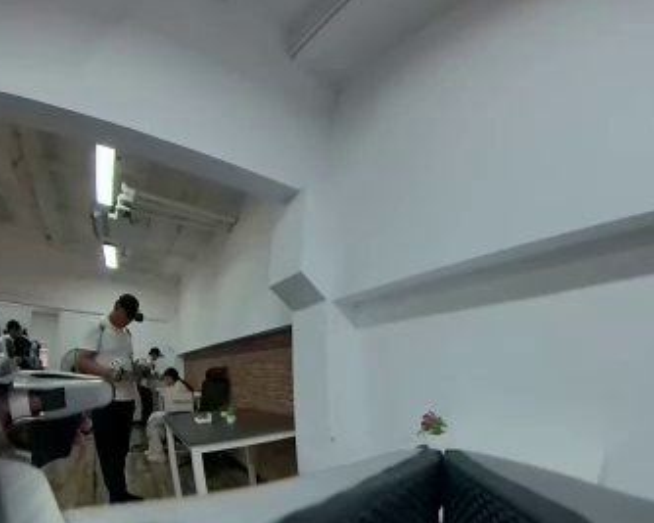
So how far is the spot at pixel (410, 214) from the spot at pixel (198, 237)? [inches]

189.3 inches

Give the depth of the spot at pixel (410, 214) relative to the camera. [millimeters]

1315 millimeters

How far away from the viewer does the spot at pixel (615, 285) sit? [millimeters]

649 millimeters

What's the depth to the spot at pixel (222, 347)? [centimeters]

407.1 centimeters

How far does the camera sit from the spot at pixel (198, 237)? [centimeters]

536.6 centimeters

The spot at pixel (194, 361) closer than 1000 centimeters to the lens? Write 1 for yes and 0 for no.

1

